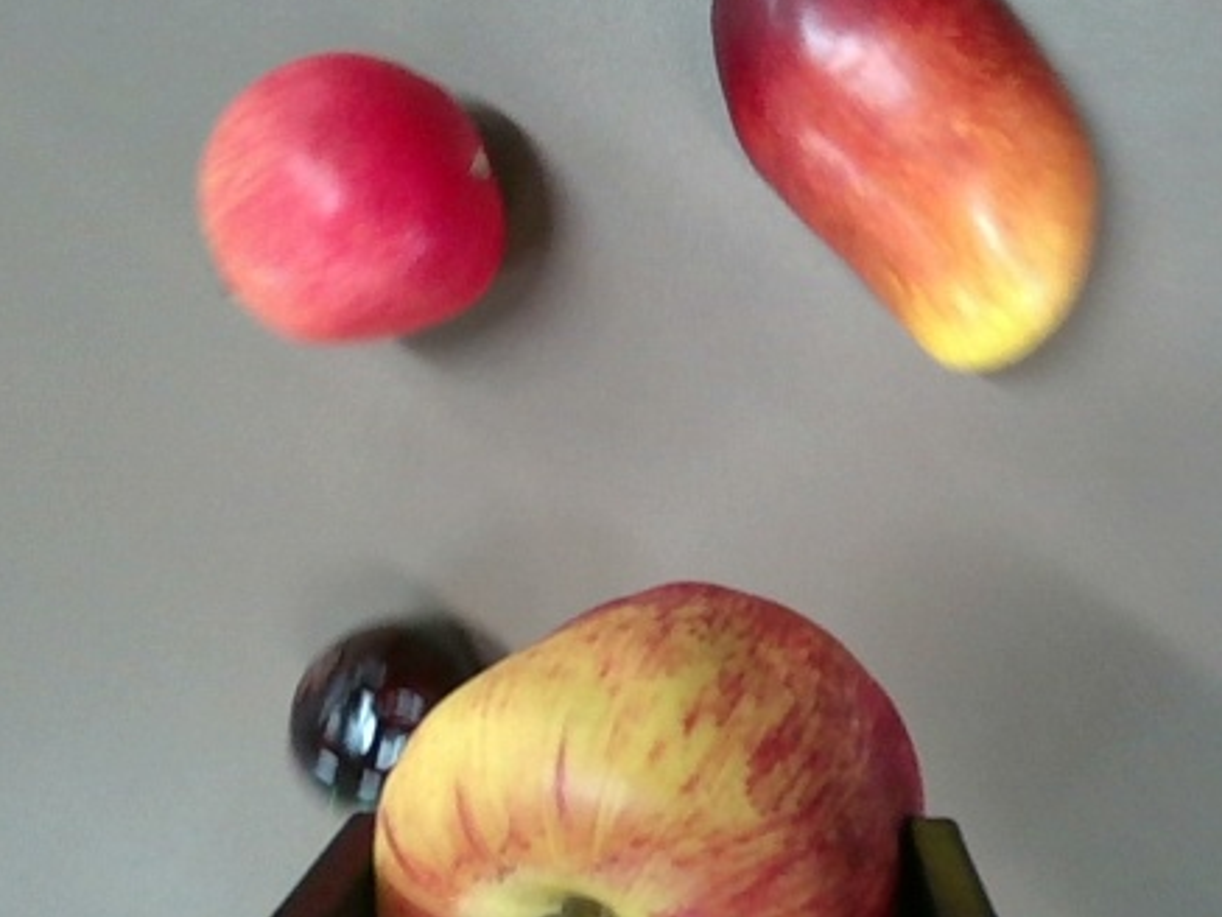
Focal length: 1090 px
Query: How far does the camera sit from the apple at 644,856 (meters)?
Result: 0.119 m
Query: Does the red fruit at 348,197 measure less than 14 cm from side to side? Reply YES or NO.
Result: YES
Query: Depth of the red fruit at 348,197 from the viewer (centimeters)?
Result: 26.4 cm
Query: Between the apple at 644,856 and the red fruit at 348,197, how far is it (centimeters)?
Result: 20.1 cm
